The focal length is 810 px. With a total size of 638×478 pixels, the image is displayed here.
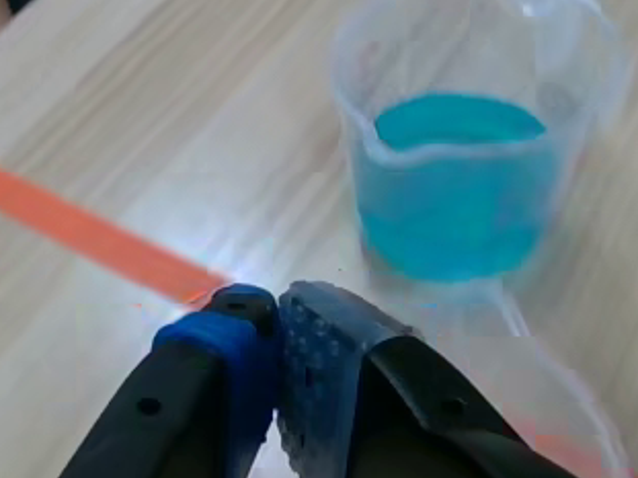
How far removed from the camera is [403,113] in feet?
1.096

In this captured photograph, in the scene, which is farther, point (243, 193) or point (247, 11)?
point (247, 11)

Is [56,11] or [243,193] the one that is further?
[56,11]

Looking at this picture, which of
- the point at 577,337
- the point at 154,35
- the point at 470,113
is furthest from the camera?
the point at 154,35

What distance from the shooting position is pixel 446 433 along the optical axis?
0.271 ft

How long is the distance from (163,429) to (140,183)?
0.966 ft

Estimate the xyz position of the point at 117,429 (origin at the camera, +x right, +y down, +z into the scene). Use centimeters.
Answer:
(-2.1, 2.0, 8.1)

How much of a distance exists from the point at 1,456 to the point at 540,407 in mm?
196

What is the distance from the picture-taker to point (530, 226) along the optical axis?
1.011 ft

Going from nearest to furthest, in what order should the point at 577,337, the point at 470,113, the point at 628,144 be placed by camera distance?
the point at 577,337, the point at 470,113, the point at 628,144

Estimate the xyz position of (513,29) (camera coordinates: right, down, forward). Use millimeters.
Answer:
(71, -77, 313)

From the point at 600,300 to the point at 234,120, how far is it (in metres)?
0.181

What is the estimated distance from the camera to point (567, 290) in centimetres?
32.1

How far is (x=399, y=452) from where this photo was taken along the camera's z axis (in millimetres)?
89

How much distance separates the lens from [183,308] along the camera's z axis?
0.322m

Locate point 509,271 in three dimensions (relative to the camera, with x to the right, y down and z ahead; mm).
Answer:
(73, 13, 327)

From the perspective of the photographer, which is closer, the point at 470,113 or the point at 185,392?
the point at 185,392

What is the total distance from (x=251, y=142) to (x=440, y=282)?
0.114m

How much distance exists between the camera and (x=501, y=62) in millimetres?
325

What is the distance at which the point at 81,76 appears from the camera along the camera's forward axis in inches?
16.30

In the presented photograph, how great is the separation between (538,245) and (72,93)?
9.34 inches

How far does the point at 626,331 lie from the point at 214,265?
15.9 cm

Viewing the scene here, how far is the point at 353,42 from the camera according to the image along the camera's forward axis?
29.9 cm
